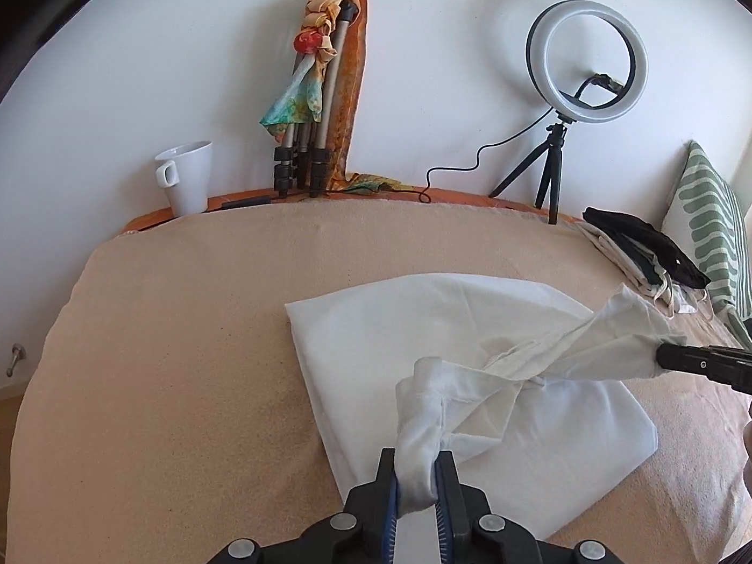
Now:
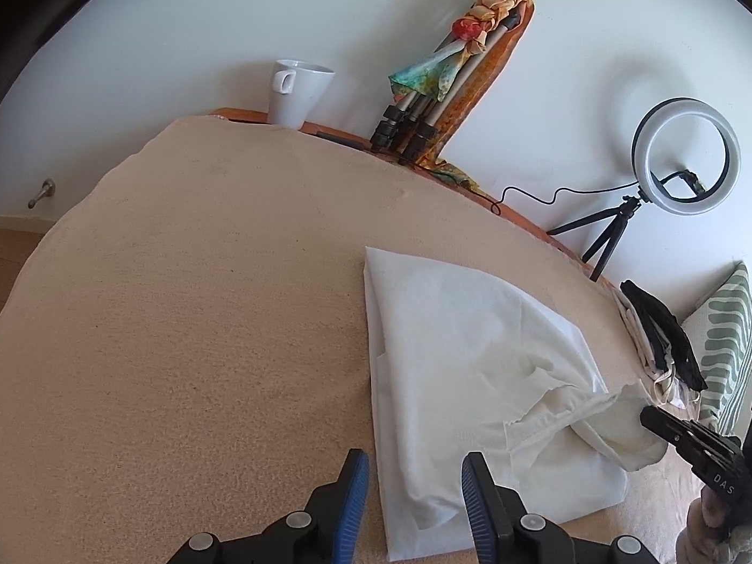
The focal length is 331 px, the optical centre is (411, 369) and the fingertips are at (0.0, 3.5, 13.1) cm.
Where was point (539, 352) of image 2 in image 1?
[504, 332]
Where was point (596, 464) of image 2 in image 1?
[609, 423]
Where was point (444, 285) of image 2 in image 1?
[367, 310]
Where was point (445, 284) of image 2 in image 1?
[368, 308]
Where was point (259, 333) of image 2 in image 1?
[208, 438]
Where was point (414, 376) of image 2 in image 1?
[358, 422]
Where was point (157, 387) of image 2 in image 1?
[143, 520]
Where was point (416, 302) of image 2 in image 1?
[340, 342]
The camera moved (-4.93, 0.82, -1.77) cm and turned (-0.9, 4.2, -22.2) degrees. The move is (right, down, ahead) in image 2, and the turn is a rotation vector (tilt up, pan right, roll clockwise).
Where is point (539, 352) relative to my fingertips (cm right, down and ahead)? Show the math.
In image 1: (504, 332)
Lens distortion: too large to triangulate
Depth: about 23.7 cm
Right of the camera: about 9.7 cm
Down from the camera: about -1.3 cm
From the fingertips = (right, down, depth) - fingertips = (9.7, -1.3, 23.7) - (0.0, 3.5, 13.1) = (9.7, -4.8, 10.6) cm
Between the fingers? no
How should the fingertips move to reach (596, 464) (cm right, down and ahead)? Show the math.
In image 1: (609, 423)
Lens distortion: too large to triangulate
Depth: about 22.6 cm
Right of the camera: about 14.7 cm
Down from the camera: about 7.5 cm
From the fingertips = (right, down, depth) - fingertips = (14.7, 7.5, 22.6) - (0.0, 3.5, 13.1) = (14.7, 4.0, 9.5) cm
Between the fingers? no
